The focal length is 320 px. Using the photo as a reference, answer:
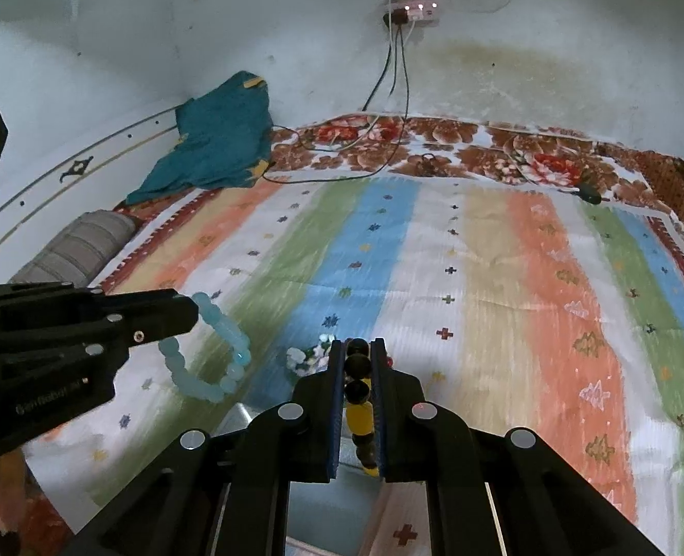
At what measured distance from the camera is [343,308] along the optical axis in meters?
0.418

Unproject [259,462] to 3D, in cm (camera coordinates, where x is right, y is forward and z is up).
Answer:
(-1.8, 5.8, -3.9)

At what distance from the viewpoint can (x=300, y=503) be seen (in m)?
0.224

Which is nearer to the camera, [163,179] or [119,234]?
[119,234]

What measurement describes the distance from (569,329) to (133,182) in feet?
4.227

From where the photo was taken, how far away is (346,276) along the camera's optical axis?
1.532 feet

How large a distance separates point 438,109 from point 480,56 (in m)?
0.235

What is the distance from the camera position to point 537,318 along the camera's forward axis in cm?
34.6

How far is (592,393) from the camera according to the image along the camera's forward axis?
252mm

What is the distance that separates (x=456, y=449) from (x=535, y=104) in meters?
1.059

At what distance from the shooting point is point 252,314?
0.425m

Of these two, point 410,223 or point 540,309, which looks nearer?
point 540,309

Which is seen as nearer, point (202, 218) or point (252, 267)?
point (252, 267)

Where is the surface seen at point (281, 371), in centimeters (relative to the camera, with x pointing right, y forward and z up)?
(-7.1, 34.9, -10.7)

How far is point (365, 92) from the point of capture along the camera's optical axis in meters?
0.924

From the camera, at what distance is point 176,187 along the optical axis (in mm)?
846

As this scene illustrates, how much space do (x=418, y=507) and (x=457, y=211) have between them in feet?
1.718

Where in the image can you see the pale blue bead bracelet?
(219, 352)
